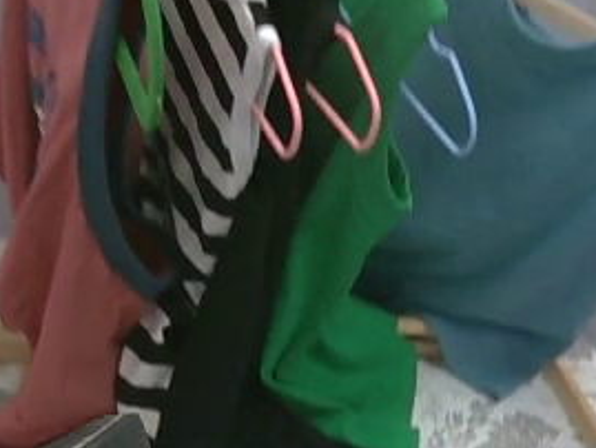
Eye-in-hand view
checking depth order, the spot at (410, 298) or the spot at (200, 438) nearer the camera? spot at (200, 438)
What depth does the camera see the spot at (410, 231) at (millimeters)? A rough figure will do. 780
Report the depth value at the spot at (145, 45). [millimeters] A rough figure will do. 459
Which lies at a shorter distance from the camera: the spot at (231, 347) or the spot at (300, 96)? spot at (300, 96)
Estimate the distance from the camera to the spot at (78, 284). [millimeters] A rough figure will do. 570
